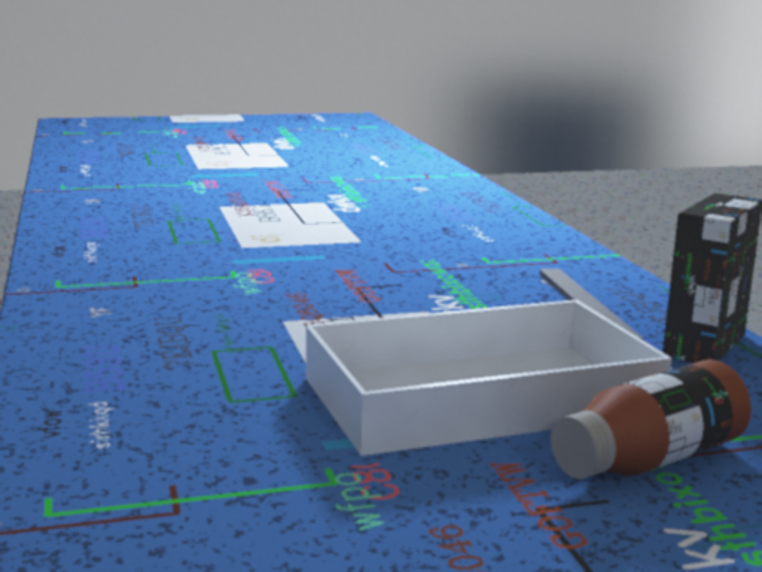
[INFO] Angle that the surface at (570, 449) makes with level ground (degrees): 90
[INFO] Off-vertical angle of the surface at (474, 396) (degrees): 0
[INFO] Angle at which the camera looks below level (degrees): 18
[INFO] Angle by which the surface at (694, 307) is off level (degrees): 90
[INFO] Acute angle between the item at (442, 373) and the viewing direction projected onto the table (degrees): 70
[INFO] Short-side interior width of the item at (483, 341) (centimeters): 10
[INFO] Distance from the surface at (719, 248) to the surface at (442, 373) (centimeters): 18
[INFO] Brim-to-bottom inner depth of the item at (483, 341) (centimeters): 3
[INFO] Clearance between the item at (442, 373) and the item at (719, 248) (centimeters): 5
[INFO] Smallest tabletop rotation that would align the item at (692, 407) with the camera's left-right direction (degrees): 35
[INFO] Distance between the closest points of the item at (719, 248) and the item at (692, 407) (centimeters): 9
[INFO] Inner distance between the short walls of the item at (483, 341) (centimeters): 17
